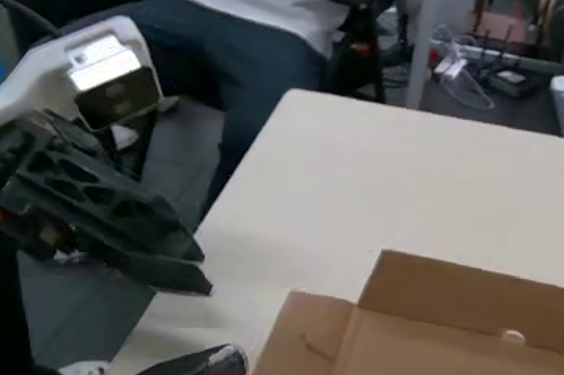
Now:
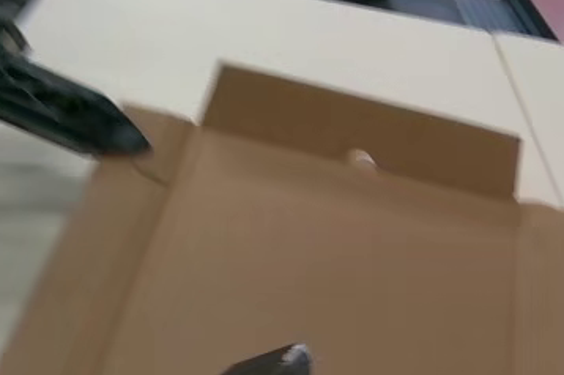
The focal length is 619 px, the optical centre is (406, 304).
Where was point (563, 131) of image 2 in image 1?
out of view
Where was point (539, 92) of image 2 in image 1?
out of view
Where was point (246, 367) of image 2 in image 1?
on the gripper
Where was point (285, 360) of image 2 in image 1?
on the gripper
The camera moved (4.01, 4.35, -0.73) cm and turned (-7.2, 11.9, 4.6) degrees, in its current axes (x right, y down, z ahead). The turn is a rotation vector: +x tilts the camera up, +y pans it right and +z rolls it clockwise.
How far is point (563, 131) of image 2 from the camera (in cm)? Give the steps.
Match in image 1: out of view, so can't triangulate
Estimated depth ≈ 52.4 cm
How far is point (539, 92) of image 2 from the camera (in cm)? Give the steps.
Match in image 1: out of view, so can't triangulate
Estimated depth ≈ 56.7 cm
